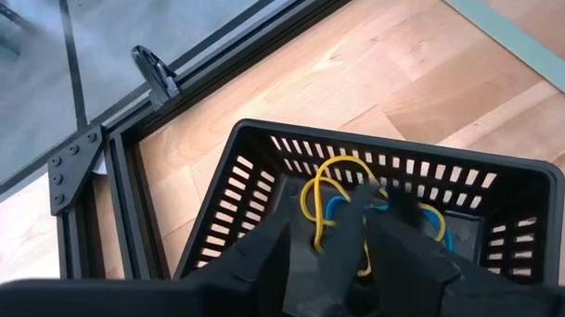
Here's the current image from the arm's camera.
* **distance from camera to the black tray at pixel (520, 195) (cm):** 13.0
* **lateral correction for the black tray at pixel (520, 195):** right
